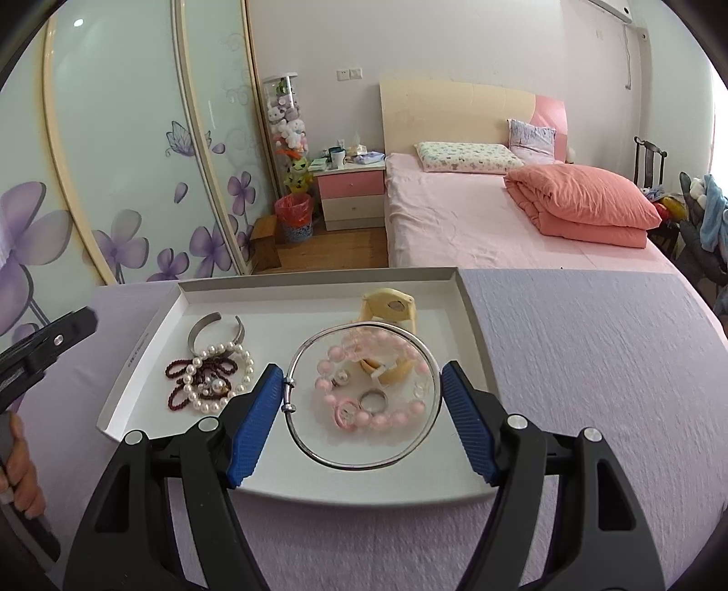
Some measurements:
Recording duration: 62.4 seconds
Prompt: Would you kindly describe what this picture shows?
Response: A two-jawed gripper reaches over a white tray of bracelets and other jewellery on a pale purple surface, with a bedroom in the background.

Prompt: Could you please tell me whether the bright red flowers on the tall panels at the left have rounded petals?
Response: The flowers on those panels do have rounded petals, but they are purple rather than bright red.

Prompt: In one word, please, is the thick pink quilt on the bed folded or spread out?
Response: Folded

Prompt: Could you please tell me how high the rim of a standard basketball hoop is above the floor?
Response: The rim of a standard basketball hoop is 10 feet, or about 3.05 metres, above the floor.

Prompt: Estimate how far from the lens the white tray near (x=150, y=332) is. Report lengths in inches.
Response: 9.6 in

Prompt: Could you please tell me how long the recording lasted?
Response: The recording lasted 62.4 seconds.

